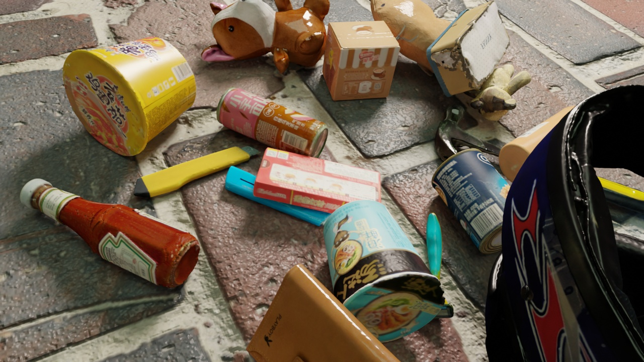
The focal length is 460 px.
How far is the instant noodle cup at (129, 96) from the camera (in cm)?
59.9
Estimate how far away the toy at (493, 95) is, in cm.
73.7
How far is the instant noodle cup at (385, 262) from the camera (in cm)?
47.6
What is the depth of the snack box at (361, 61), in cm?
72.2
